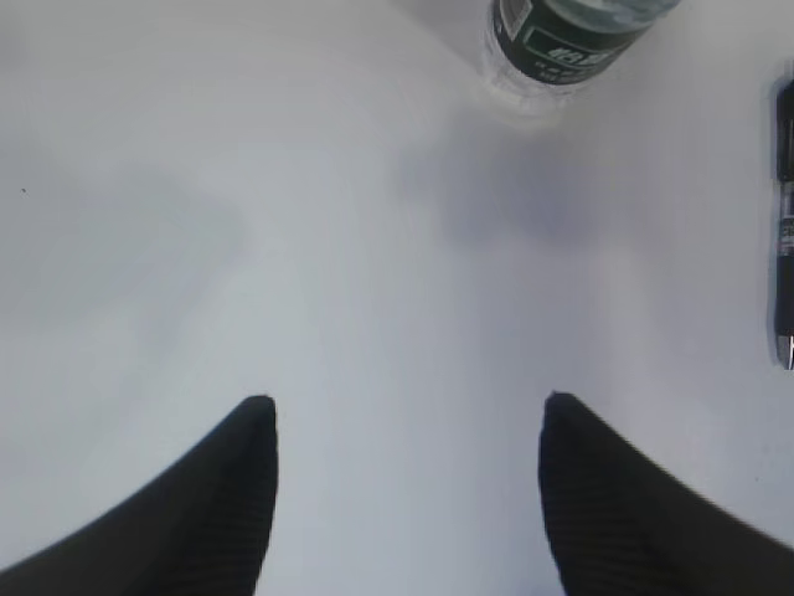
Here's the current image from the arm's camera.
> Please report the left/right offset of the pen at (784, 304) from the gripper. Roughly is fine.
right: 173 mm
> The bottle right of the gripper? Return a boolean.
true
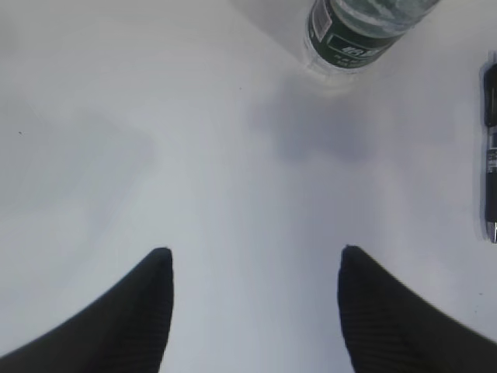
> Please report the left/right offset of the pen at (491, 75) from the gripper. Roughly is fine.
right: 176 mm
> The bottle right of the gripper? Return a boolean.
true
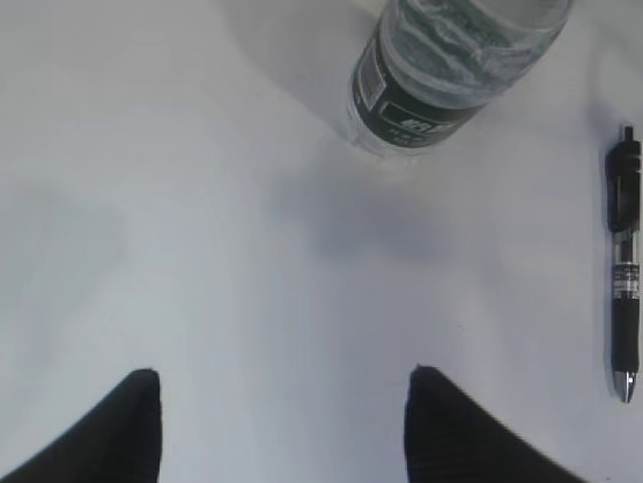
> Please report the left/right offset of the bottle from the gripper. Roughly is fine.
right: 53 mm
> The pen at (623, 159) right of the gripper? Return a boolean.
true
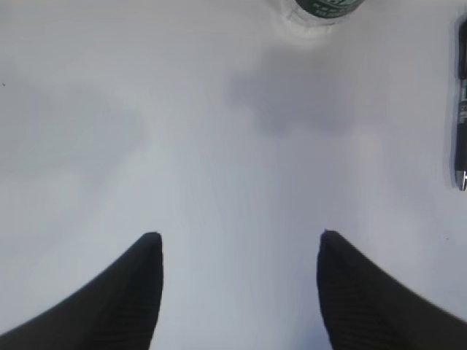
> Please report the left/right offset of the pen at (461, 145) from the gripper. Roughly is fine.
right: 171 mm
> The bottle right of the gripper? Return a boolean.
true
